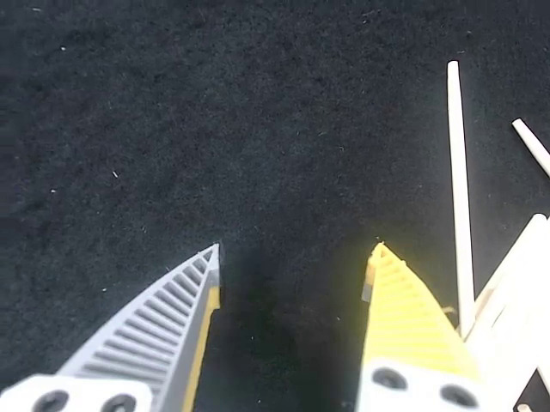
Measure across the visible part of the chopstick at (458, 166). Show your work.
True size ≈ 12.7 cm
Edge pixels: (453, 61), (468, 334)
Size in pixels = sqrt((468 - 453)^2 + (334 - 61)^2) = 273 px
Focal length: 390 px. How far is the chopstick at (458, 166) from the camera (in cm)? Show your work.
Depth = focal length * true size / size in pixels = 390 * 12.7 / 273 = 18.1 cm
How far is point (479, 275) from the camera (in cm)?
17.0
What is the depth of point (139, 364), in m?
0.08
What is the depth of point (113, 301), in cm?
14.1
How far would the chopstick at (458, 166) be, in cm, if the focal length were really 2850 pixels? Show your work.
Depth = focal length * true size / size in pixels = 2850 * 12.7 / 273 = 132.6 cm
